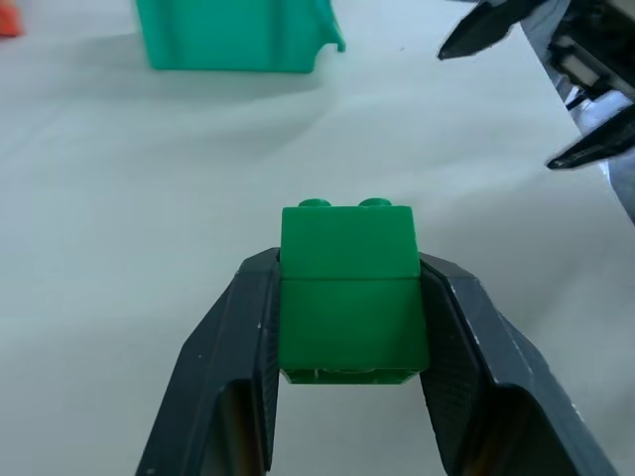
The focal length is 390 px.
> For this image, determine the depth of point (186,60). Roughly is fine.
312 mm
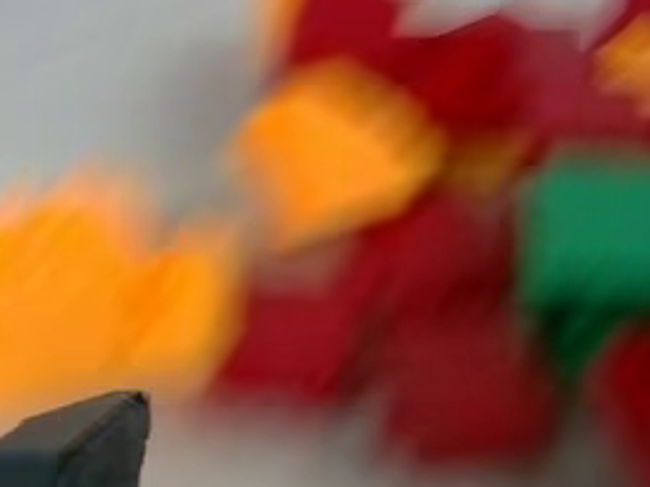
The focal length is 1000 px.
> For this image, determine the depth of point (608,156). Roughly is fine.
229 mm
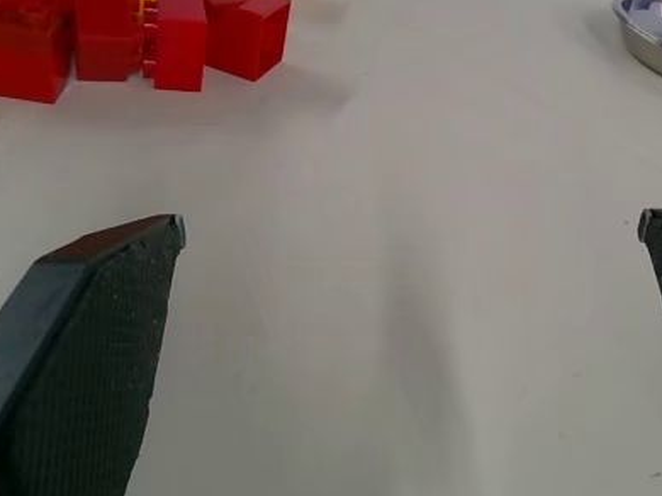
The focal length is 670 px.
> For this image, determine the depth of point (213,116). Roughly is fine.
268 mm
